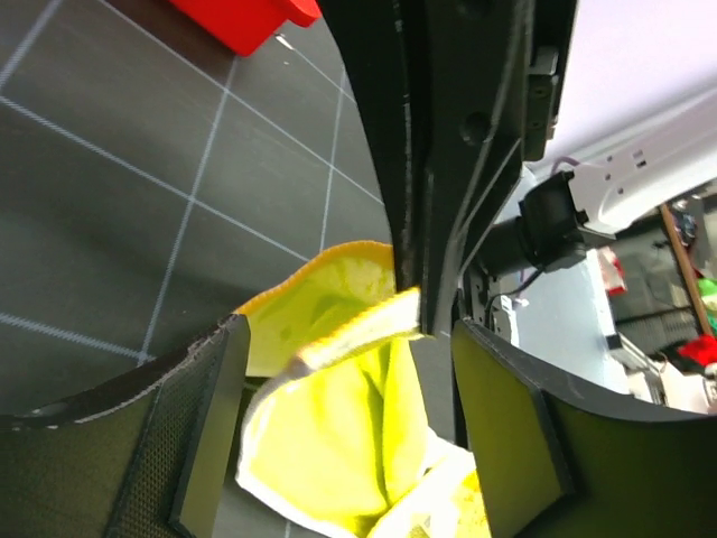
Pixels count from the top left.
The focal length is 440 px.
Question: What's the range from the camera to the spot at x=525, y=83, in centimeters? Round it.
Answer: Approximately 13 cm.

Question: Is the spot at x=615, y=370 more distant from the camera than 100 cm?
Answer: No.

Question: Compare the depth of the spot at x=234, y=177 and the spot at x=667, y=186; which is closer to the camera?
Answer: The spot at x=234, y=177.

Question: Give the depth of the spot at x=332, y=86 relative to the camera. Give it in centimeters. Round it.
Answer: Approximately 44 cm.

